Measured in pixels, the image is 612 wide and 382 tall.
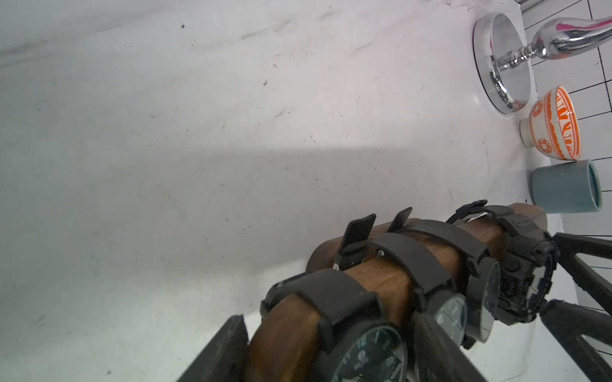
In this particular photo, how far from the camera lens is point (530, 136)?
0.405 m

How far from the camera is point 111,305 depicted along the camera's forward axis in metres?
0.125

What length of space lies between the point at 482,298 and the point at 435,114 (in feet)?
0.714

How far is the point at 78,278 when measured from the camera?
0.396ft

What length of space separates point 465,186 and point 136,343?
32.3cm

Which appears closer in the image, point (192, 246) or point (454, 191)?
point (192, 246)

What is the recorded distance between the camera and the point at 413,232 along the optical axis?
14.5 cm

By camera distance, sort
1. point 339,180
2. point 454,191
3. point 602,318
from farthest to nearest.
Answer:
point 454,191, point 339,180, point 602,318

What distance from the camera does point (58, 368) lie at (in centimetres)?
11.6

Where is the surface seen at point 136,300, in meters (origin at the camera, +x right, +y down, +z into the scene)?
(-0.077, 0.047, 0.130)

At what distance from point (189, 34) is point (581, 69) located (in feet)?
2.379

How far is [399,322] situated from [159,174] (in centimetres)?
12.7

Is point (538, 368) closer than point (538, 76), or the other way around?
point (538, 368)

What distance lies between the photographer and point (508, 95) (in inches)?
14.28

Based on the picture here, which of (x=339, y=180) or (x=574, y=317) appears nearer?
(x=574, y=317)

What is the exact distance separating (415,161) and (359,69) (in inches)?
3.93

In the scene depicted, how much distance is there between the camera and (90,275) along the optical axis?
0.122m

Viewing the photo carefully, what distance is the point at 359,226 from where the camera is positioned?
0.458ft

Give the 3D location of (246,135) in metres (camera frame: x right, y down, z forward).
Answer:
(-0.035, -0.033, 0.164)

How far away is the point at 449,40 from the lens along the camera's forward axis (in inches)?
12.42

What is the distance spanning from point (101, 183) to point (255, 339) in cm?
9.8

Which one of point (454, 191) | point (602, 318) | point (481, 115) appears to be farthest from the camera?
point (481, 115)

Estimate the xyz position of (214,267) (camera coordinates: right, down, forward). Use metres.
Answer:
(-0.048, 0.038, 0.148)
